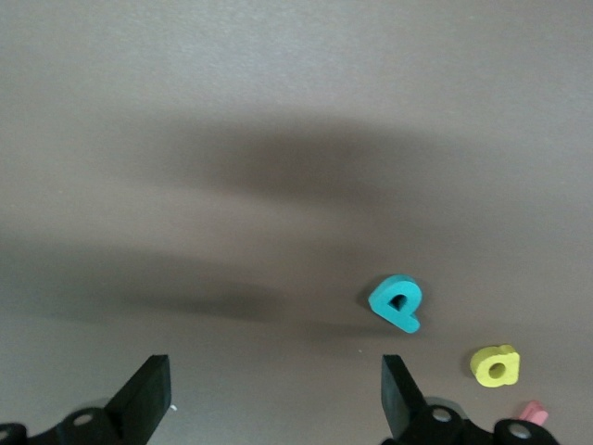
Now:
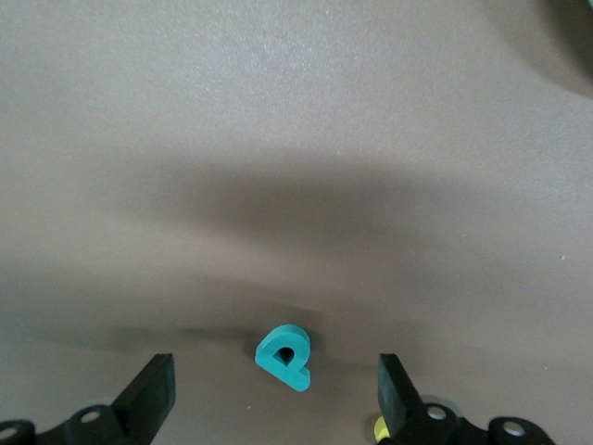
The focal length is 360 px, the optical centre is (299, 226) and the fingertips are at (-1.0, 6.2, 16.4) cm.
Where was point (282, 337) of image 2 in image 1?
[396, 286]
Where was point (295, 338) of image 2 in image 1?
[406, 286]
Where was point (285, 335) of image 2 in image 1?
[399, 284]
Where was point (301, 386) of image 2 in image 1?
[411, 328]
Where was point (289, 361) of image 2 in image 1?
[401, 307]
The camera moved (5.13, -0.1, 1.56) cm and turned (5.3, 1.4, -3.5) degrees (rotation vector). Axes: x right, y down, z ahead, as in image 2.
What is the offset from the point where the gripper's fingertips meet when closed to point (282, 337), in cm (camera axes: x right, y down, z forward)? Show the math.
In image 1: (396, 286)
Lens distortion: small
Corrected for the turn = (396, 286) rotated by (-5.3, -1.4, 3.5) degrees = (384, 326)
Disparity in x = 384 - 282 = 102 px
Pixels from centre = 384 - 299 = 85 px
Depth = (focal length * move right - pixels from centre * move ahead) / disparity = (360 * 5.13 - 85 * 1.56) / 102 = (1846.8 - 132.6) / 102 = 1714.2 / 102 = 16.8 cm
Right of the camera = (x - centre x) * depth / focal length = (282 - 299) * 16.8 / 360 = -0.8 cm
Down from the camera = (y - centre y) * depth / focal length = (337 - 226) * 16.8 / 360 = 5.2 cm
From the fingertips = (right, down, depth) - fingertips = (-0.8, 5.2, 16.8) - (-1.0, 6.2, 16.4) = (0.2, -1.0, 0.4) cm
Between the fingers? maybe
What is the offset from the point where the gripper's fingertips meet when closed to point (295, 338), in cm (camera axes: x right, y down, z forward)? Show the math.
In image 1: (406, 286)
Lens distortion: small
Corrected for the turn = (406, 286) rotated by (-5.3, -1.4, 3.5) degrees = (394, 327)
Disparity in x = 394 - 295 = 99 px
Pixels from centre = 394 - 299 = 95 px
Depth = (focal length * move right - pixels from centre * move ahead) / disparity = (360 * 5.13 - 95 * 1.56) / 99 = (1846.8 - 148.2) / 99 = 1698.6 / 99 = 17.2 cm
Right of the camera = (x - centre x) * depth / focal length = (295 - 299) * 17.2 / 360 = -0.2 cm
Down from the camera = (y - centre y) * depth / focal length = (338 - 226) * 17.2 / 360 = 5.4 cm
From the fingertips = (right, down, depth) - fingertips = (-0.2, 5.4, 17.2) - (-1.0, 6.2, 16.4) = (0.8, -0.8, 0.8) cm
Between the fingers? maybe
